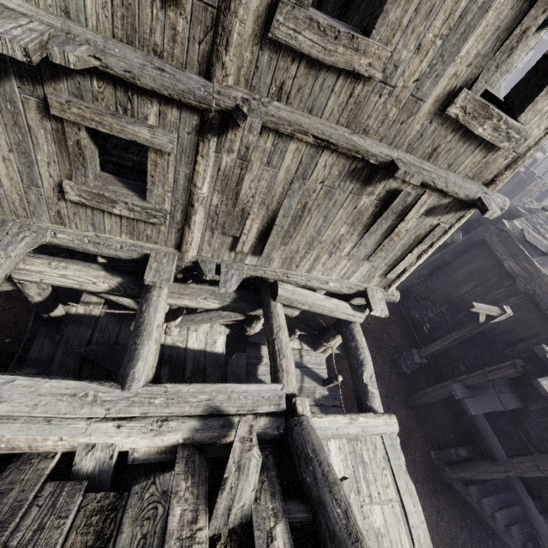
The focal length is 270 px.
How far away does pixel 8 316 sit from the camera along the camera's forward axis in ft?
26.2

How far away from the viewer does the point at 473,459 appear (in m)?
10.2

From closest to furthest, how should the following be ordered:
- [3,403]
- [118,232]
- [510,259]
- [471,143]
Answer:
1. [3,403]
2. [471,143]
3. [118,232]
4. [510,259]

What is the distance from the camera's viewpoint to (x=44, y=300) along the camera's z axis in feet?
17.9

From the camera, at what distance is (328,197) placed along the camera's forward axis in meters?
4.35

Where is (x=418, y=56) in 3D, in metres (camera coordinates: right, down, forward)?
(1.62, -2.44, 3.07)

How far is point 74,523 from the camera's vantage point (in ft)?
7.80

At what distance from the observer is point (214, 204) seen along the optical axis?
4258 mm

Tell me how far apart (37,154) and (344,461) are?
6084mm

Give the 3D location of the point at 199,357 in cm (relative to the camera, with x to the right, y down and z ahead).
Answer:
(-190, 214, 701)

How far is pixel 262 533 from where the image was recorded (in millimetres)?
2592

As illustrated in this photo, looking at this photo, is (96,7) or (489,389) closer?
(96,7)

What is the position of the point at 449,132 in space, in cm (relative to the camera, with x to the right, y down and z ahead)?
(241, -194, 376)

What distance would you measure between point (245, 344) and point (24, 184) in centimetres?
616

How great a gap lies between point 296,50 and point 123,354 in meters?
6.57

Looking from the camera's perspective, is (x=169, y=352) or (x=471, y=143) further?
(x=169, y=352)

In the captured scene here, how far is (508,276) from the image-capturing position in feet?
32.9

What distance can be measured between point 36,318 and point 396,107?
26.7 ft

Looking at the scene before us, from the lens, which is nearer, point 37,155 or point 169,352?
point 37,155

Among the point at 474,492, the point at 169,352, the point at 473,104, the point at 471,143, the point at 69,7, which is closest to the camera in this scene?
the point at 69,7

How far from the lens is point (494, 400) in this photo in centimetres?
884

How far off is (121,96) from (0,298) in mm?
8631

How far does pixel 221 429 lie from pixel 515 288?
11.3m
